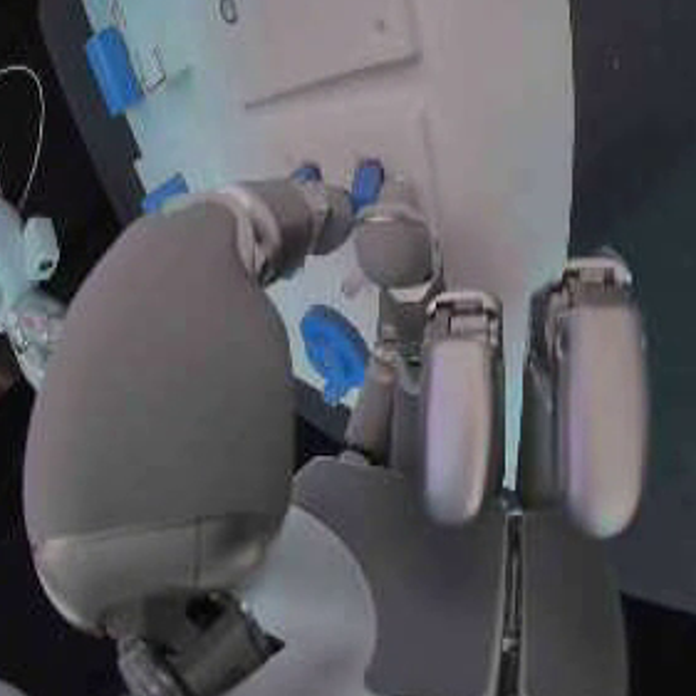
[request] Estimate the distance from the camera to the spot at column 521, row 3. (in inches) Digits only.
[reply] 2.8
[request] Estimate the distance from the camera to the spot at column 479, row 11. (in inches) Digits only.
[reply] 3.1
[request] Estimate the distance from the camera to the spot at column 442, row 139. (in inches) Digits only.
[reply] 4.5
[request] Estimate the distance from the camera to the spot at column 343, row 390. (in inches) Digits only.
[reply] 10.7
